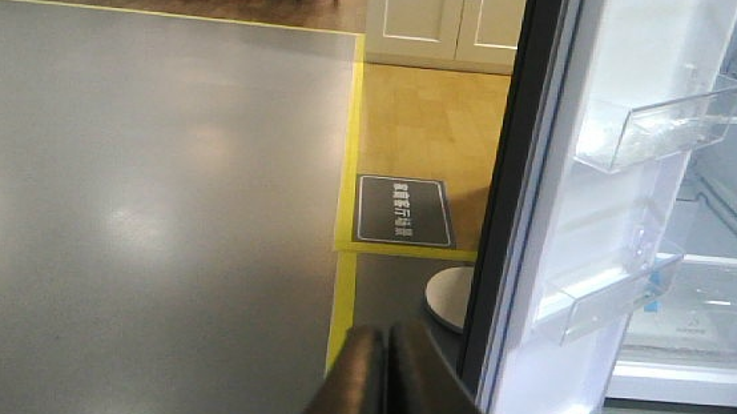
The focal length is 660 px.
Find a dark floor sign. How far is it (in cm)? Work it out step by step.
Pixel: (401, 209)
Endpoints: (357, 207), (448, 214)
Size in pixels = sqrt((448 - 357)**2 + (214 - 207)**2) = 91 px
True size ~ 29.4 cm
Depth = focal length * true size / size in pixels = 660 * 29.4 / 91 = 213.2 cm
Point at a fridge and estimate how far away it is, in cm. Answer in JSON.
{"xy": [652, 249], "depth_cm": 108.7}
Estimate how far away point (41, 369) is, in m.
1.342
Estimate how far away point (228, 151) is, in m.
2.391
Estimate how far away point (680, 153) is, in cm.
98.6
